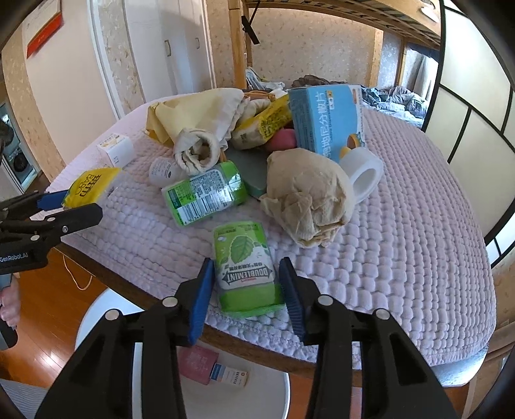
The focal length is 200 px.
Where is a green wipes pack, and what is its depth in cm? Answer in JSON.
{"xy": [205, 193], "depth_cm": 15.2}
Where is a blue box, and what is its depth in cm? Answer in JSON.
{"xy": [328, 119], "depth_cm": 13.2}
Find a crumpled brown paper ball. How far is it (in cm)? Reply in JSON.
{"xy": [306, 197], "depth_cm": 11.8}
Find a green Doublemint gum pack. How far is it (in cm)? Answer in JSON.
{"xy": [244, 258], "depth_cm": 10.9}
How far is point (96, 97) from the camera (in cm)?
52.2
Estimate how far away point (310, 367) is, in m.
0.092
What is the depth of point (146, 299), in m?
0.126
